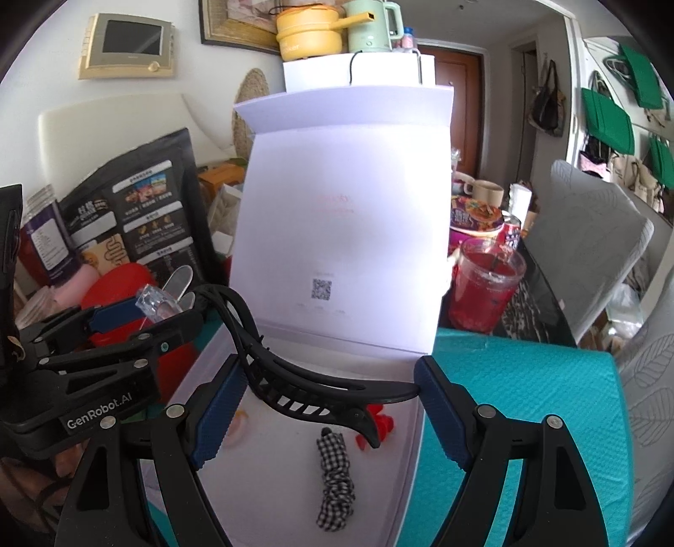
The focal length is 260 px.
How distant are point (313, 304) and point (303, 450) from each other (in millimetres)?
142

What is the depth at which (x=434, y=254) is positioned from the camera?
213 mm

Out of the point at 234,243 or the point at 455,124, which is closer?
the point at 234,243

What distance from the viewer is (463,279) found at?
10.78 inches

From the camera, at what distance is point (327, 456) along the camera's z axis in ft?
0.607

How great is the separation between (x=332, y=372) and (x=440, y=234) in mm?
178

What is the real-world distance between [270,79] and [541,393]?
43.74 inches

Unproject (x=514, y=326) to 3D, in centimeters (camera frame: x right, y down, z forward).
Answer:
(26.4, 5.6, 30.3)

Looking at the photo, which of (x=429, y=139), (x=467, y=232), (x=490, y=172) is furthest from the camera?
(x=490, y=172)

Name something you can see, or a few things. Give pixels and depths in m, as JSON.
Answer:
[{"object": "open white cardboard box", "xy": [295, 463], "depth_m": 0.198}, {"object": "teal textured mat", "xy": [527, 404], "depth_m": 0.200}]

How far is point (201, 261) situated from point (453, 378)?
33.8 cm

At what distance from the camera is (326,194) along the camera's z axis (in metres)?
0.240

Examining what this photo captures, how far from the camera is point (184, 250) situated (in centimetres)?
28.7

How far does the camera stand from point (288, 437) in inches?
8.64

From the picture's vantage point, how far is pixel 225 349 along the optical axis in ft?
0.887

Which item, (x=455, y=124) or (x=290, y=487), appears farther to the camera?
(x=455, y=124)

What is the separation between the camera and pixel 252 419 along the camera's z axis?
234mm

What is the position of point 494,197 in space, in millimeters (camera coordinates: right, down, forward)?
(408, -225, 527)
